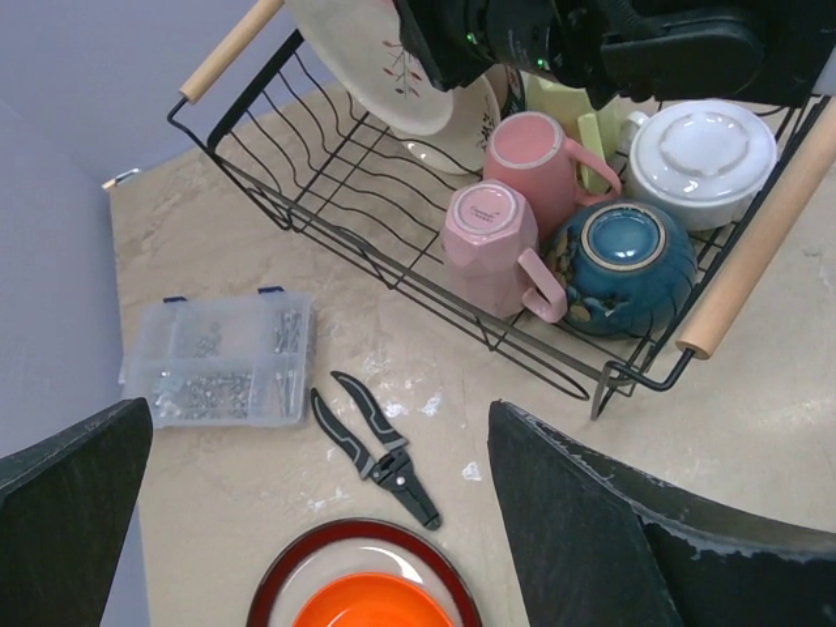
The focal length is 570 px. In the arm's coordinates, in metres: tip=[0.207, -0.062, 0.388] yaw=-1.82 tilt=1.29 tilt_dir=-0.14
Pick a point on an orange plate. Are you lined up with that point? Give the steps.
Orange plate: pixel (367, 600)
Where the gripper would land if it went straight down: (485, 525)
Error right in the picture ≈ -0.099 m
Error up in the picture ≈ -0.057 m
Picture right, in the arm's axes = (cos(yaw), sin(yaw)) = (cos(-1.82), sin(-1.82)) = (-0.247, -0.969)
Picture up, in the arm's axes = (-sin(yaw), cos(yaw)) = (0.969, -0.247)
Move = error right × picture right + error up × picture up = -0.099 × (-0.247, -0.969) + (-0.057) × (0.969, -0.247) = (-0.031, 0.110) m
Goal = tip + move = (0.207, -0.062) + (-0.031, 0.110) = (0.176, 0.048) m
Length of the move = √((-0.031)² + 0.110²) = 0.114 m
Lined up (within 0.02 m)? 0.114 ≥ 0.02, so no
